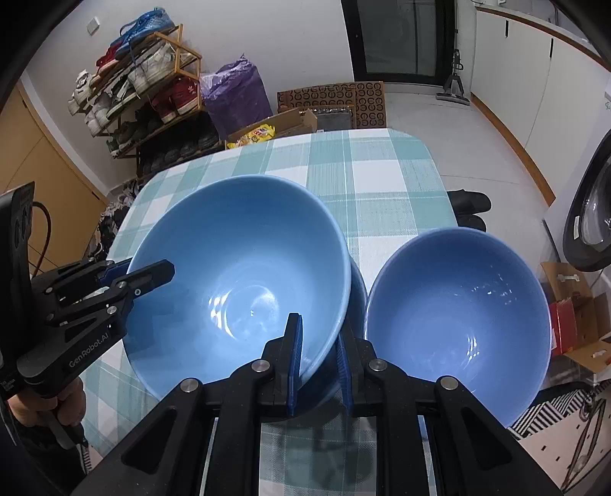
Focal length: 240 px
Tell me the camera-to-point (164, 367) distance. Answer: 5 inches
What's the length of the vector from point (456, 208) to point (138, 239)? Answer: 39 inches
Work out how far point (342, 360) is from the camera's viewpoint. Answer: 3 inches
